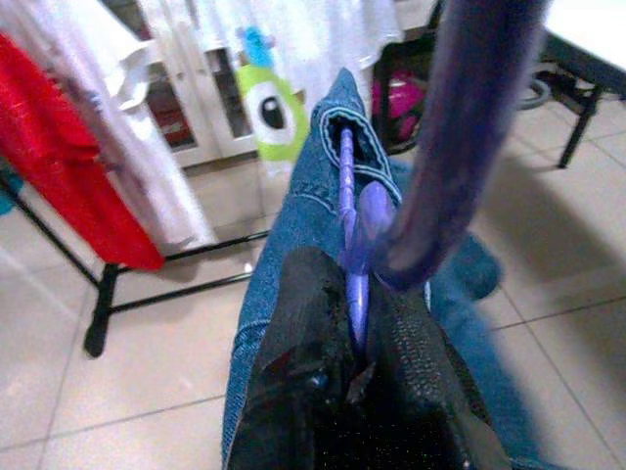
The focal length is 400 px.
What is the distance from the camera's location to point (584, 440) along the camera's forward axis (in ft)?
2.332

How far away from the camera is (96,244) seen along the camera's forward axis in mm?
830

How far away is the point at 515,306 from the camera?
88.2 cm

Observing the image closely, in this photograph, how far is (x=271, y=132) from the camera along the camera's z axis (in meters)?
0.882

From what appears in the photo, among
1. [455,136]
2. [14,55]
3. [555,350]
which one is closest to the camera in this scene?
[455,136]

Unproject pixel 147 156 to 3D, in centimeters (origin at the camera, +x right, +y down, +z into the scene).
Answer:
(-30.0, -13.2, 70.9)

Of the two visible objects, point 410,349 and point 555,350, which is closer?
point 410,349

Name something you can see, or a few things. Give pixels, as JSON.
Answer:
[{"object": "purple hanger", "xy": [348, 221]}]

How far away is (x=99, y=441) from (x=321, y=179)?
3.078 ft

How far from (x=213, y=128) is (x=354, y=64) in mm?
649

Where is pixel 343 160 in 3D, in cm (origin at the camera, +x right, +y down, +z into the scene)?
(1.0, -2.3, 13.2)

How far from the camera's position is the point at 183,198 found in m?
0.769

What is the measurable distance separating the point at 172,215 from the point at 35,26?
382 millimetres

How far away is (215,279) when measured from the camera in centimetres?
102.9

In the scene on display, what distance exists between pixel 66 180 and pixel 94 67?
0.199 m

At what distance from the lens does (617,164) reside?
110.2 centimetres

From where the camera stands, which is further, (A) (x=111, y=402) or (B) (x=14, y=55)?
(A) (x=111, y=402)

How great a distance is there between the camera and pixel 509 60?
1.86 inches
